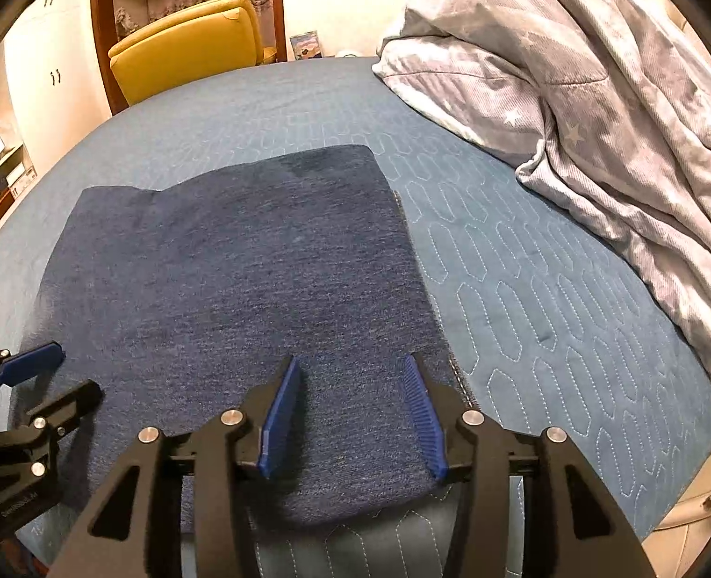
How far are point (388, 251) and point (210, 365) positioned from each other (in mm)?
108

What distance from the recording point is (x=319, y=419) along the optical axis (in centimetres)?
10.3

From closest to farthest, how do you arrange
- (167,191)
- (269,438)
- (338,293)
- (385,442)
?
(269,438), (385,442), (338,293), (167,191)

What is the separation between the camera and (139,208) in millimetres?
193

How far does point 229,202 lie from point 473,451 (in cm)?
19.7

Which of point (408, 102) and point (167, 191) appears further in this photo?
point (408, 102)

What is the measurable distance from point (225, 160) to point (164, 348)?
29.7 cm

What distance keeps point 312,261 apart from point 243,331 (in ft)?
0.170

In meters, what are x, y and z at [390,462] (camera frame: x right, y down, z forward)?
(0.013, 0.062, 0.089)

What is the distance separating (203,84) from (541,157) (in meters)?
1.266

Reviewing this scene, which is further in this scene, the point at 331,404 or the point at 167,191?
the point at 167,191

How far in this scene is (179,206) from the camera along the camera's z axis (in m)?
0.187

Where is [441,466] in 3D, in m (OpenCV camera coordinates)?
(0.022, 0.045, 0.061)

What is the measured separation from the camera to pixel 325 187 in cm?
17.8

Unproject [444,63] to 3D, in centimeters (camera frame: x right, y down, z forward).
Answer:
(15.1, -37.9, 35.5)

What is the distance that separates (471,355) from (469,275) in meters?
0.067

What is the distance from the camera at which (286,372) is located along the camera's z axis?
0.327 feet

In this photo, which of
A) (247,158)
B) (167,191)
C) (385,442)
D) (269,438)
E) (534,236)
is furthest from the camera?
(247,158)

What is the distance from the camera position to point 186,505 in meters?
0.073

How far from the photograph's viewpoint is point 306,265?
5.95 inches

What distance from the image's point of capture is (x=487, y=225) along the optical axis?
24.8cm

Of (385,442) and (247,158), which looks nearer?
(385,442)

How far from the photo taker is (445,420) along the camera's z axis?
7.5 centimetres
